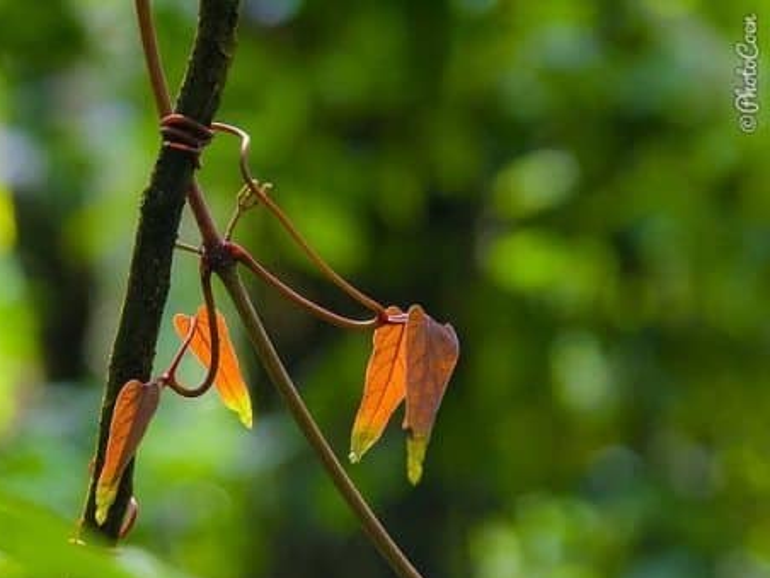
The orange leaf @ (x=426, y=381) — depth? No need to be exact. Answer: ~684mm
